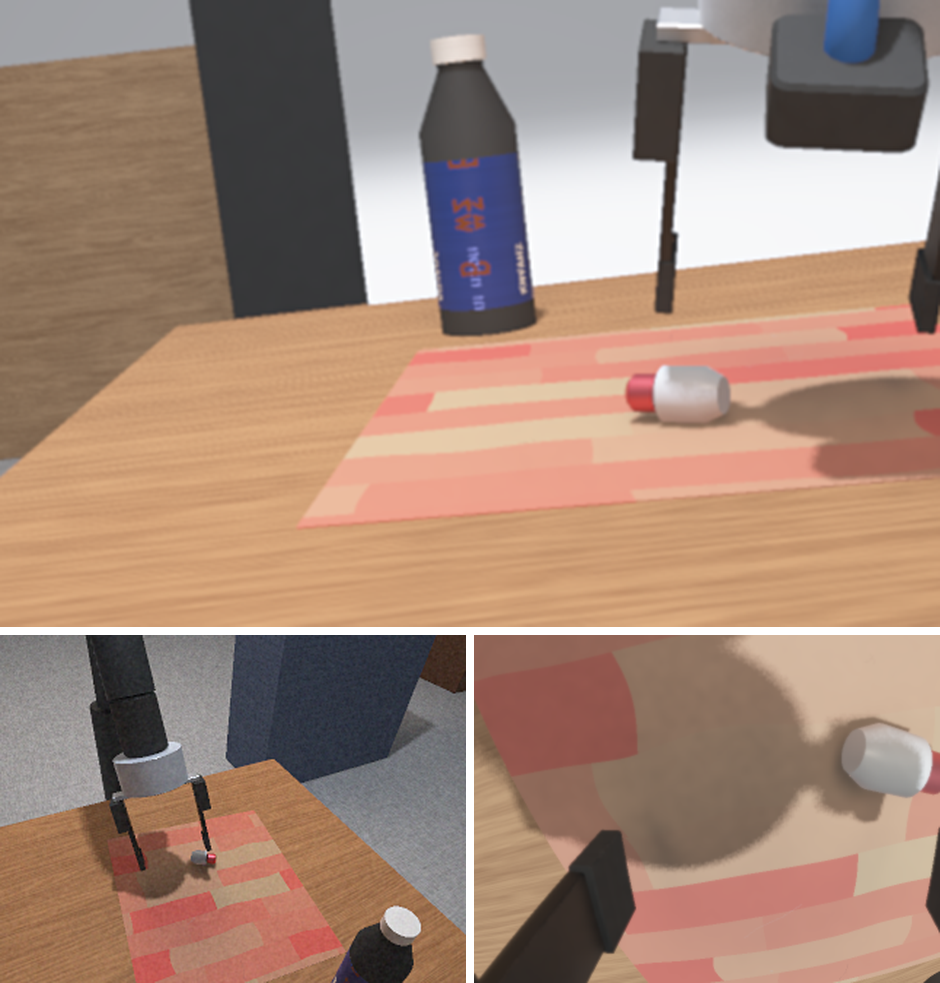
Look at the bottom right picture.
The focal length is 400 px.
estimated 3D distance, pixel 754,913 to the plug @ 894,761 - 4.1 inches
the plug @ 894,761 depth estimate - 4.1 inches
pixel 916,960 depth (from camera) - 9.5 inches
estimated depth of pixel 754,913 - 7.2 inches
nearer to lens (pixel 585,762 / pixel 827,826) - Pixel 585,762
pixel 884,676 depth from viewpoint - 4.2 inches
